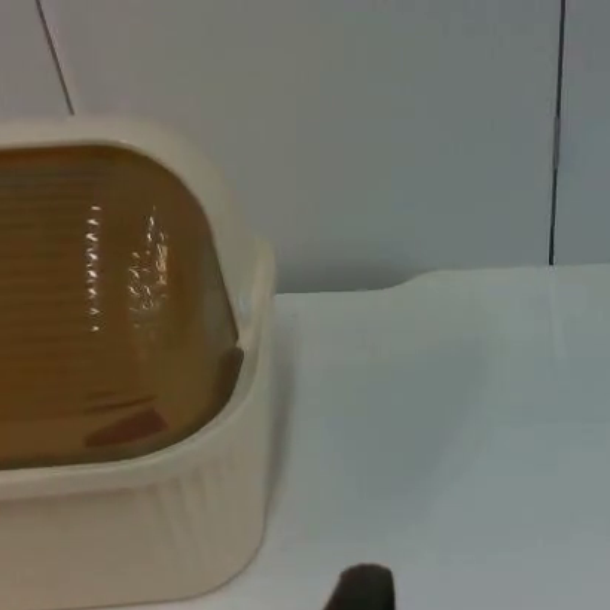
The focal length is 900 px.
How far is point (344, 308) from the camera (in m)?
0.80
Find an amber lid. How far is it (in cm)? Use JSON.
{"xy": [90, 331], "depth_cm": 46.1}
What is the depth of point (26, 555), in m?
0.51
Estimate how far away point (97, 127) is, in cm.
48.2
